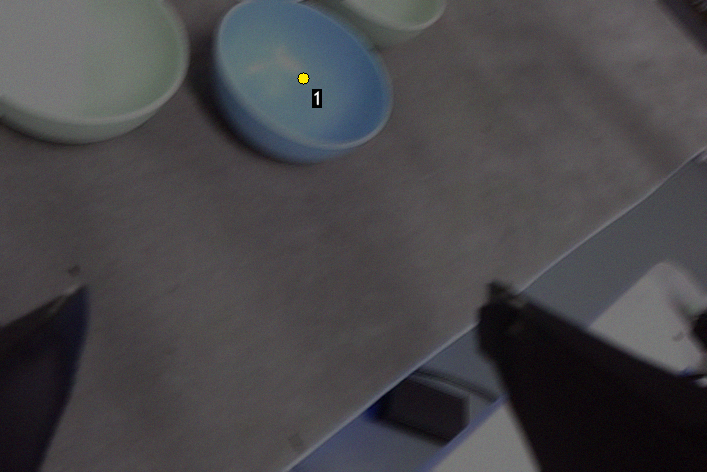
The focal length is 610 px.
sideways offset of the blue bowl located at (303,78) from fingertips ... right by 1.3 cm
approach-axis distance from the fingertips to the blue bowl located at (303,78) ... 37.7 cm
